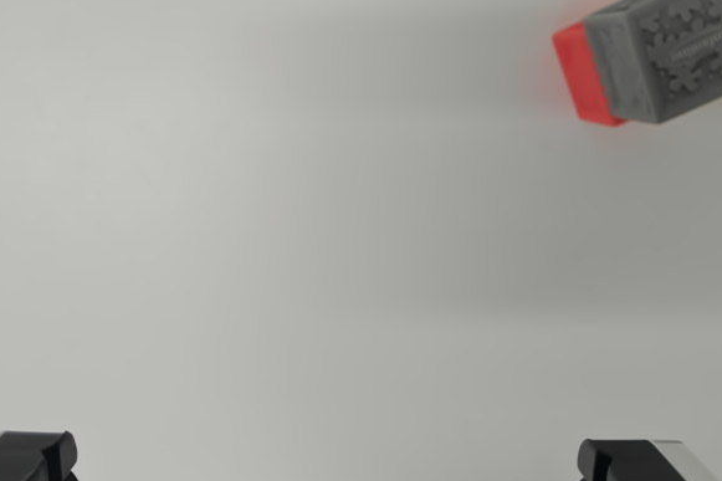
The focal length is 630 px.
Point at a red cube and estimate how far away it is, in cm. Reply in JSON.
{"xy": [583, 71], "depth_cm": 35.4}
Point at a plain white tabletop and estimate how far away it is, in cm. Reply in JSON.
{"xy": [305, 260], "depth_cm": 43.0}
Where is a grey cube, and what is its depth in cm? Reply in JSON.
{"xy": [665, 49], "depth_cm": 28.6}
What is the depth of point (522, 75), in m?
0.39
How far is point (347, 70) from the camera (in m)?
0.39
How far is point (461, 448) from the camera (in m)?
0.48
